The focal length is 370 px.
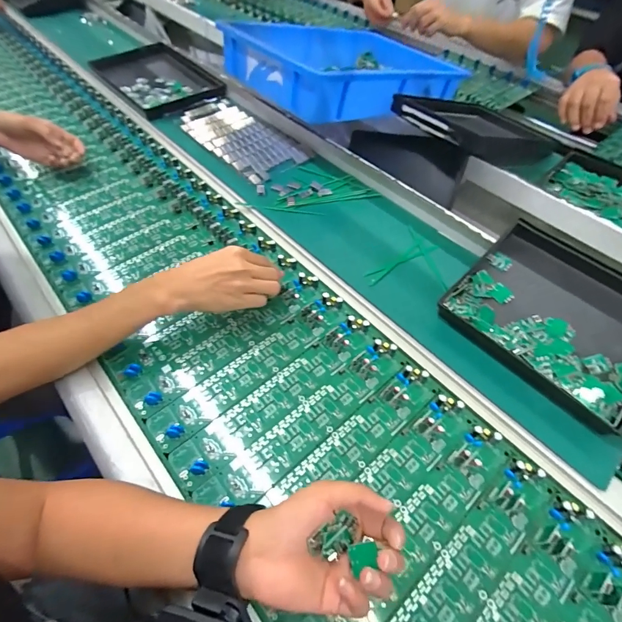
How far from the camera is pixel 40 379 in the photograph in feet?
1.315

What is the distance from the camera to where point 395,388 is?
43.1 cm

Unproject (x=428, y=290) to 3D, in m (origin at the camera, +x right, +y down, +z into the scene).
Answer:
(0.160, -0.028, 0.506)

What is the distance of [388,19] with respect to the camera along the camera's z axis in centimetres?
95.3

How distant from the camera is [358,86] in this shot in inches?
23.06

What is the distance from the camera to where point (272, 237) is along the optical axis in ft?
1.884

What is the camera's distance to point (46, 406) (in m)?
0.695

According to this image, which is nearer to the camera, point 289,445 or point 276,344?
point 289,445

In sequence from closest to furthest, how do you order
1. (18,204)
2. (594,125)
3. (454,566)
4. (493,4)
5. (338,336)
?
(454,566), (338,336), (18,204), (594,125), (493,4)

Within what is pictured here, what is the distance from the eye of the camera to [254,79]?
0.645 metres

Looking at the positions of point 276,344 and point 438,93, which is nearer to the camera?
point 276,344

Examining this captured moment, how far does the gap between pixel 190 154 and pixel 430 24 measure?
60.5cm

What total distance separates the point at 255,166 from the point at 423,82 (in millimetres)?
358

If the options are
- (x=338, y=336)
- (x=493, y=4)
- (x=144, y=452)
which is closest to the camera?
(x=144, y=452)

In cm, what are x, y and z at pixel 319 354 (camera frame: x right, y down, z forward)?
(1.0, 5.5, 46.5)

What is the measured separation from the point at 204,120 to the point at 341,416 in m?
0.675

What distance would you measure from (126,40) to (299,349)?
1.149 metres

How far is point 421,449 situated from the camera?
0.396 metres

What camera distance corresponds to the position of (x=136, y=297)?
1.360ft

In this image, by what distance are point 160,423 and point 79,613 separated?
207 millimetres

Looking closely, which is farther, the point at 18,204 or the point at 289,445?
the point at 18,204

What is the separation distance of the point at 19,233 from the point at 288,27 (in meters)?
0.642

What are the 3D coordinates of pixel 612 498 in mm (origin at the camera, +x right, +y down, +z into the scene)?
(295, 184, 363)
